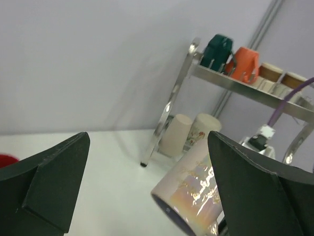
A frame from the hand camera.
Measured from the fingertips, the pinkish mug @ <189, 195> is 5.6 in away.
